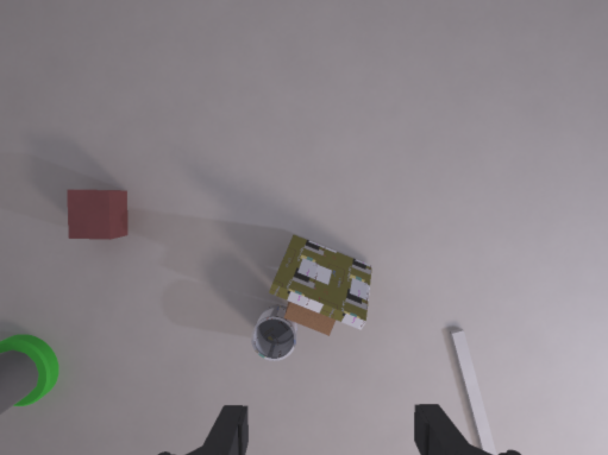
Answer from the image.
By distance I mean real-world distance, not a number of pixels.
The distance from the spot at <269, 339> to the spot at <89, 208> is 264 mm.
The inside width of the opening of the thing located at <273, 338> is 47 mm.
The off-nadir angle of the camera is 6 degrees.
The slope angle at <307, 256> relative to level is 62 degrees.
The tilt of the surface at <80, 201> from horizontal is 0 degrees.
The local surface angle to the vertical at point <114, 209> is 2 degrees.
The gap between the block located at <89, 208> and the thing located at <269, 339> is 195 mm.
